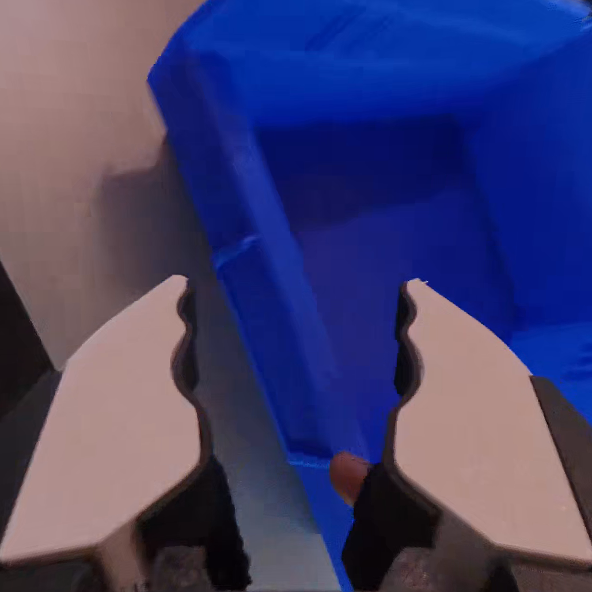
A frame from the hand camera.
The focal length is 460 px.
Q1. How far are the bin at (432,177) and the spot at pixel (106,295) from each other? (Unit: millimeters)
A1. About 240 mm apart.

Q2. How long would a straight line from the spot at pixel (464,152) to the spot at pixel (182,110) be? (Unit: millimeters)
A2. About 271 mm apart.

Q3. Now find how far the spot at pixel (126,200) is from the spot at pixel (495,311). (Unit: millimeters)
A3. The distance is about 282 mm.

